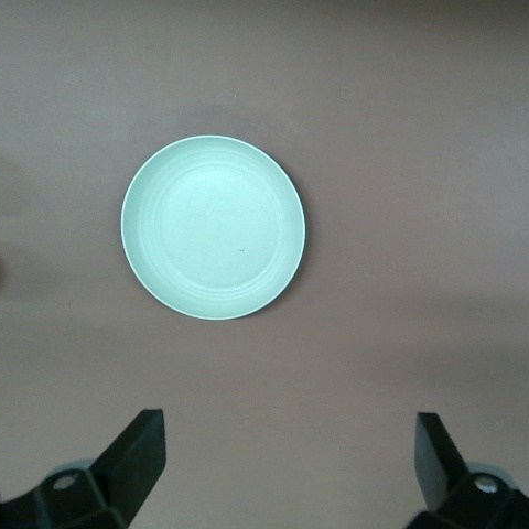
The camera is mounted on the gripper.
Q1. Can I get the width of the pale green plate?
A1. 0.227 m

